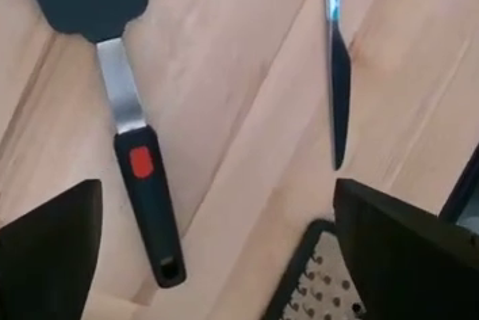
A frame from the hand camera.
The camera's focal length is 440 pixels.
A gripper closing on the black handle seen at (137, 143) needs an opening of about 2.3 centimeters.
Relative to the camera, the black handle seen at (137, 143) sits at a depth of 25.8 centimeters.
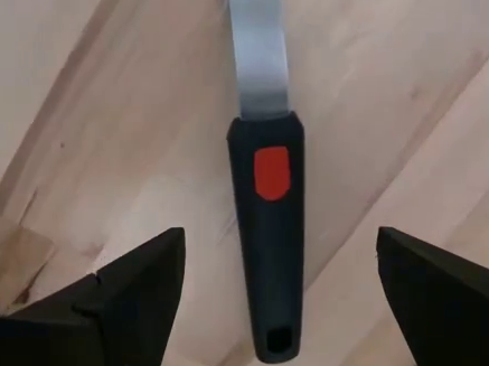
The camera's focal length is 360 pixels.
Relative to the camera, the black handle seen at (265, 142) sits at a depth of 12.0 centimeters.
